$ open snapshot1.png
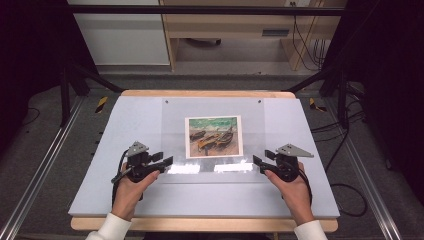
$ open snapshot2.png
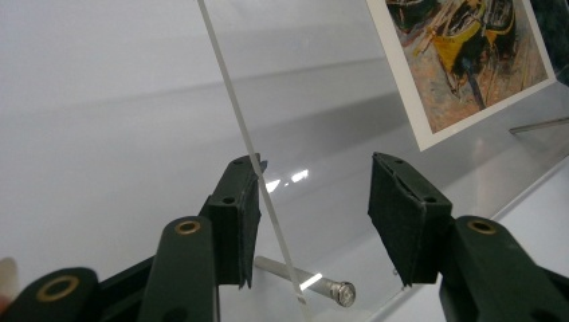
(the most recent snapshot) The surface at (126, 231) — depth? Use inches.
5.9
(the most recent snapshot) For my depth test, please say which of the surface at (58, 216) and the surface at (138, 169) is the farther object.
surface at (138, 169)
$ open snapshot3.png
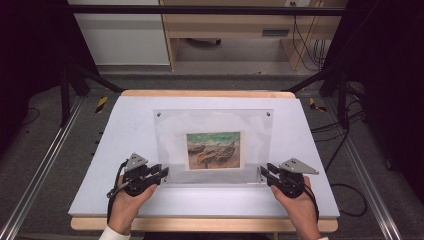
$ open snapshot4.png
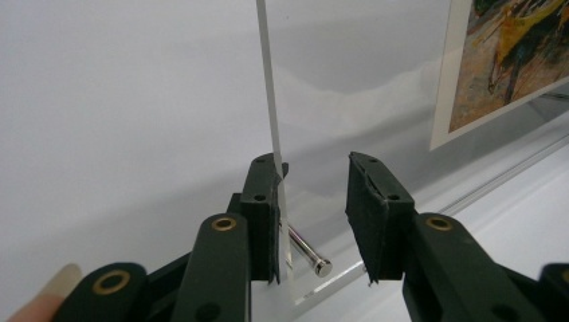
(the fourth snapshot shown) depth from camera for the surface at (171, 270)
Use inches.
2.6
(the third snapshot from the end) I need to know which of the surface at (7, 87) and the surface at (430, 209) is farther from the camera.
surface at (7, 87)
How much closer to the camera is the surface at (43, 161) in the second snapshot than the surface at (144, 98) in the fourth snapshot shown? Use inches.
1.5
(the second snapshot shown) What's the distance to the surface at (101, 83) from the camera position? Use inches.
8.3
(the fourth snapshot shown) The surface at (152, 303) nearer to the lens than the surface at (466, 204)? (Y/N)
Y.
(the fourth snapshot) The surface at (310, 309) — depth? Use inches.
5.2
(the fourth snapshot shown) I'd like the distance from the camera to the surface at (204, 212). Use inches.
6.3
